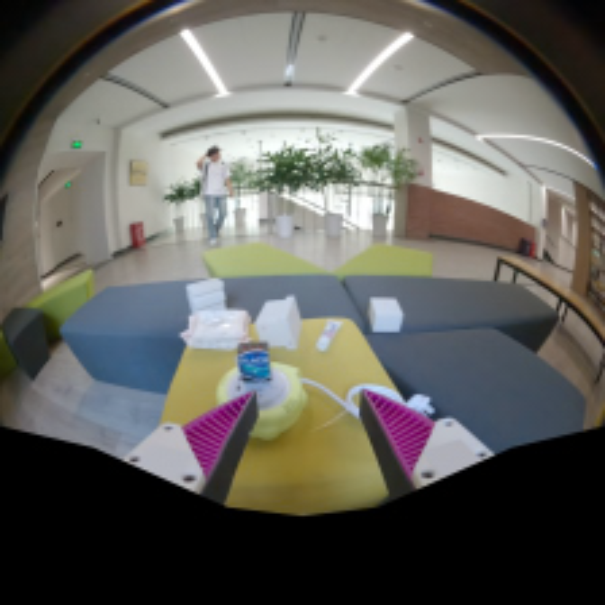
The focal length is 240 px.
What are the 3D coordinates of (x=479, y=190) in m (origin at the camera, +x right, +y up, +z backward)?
(5.067, 3.200, -4.708)

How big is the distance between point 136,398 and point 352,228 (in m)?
5.22

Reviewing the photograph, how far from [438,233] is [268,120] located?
5004 mm

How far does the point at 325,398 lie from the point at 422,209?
5.14 m

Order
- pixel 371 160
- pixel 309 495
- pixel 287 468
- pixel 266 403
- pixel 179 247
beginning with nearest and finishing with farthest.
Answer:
1. pixel 309 495
2. pixel 287 468
3. pixel 266 403
4. pixel 371 160
5. pixel 179 247

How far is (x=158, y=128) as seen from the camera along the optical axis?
3876 millimetres

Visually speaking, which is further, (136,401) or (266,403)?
(136,401)

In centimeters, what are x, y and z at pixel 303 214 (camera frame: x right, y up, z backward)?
(1.9, 191.8, -497.1)

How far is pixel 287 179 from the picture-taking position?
3722 mm

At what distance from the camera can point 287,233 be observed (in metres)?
4.35

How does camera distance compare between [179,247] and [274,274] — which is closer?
[274,274]

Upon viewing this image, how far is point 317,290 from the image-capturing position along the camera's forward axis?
2.962 feet

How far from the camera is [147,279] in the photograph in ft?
8.28

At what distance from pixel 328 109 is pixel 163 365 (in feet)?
19.97

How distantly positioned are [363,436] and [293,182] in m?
4.16

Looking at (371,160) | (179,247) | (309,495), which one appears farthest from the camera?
(179,247)

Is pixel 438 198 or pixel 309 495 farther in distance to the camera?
pixel 438 198

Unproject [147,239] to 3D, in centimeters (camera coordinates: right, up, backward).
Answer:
(-393.4, 158.6, -485.8)

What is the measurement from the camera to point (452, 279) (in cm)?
100.7

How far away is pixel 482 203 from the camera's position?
13.632 feet

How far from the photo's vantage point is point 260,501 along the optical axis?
0.676ft

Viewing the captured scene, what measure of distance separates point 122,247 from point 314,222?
14.448 ft

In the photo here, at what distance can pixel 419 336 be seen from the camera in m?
0.61
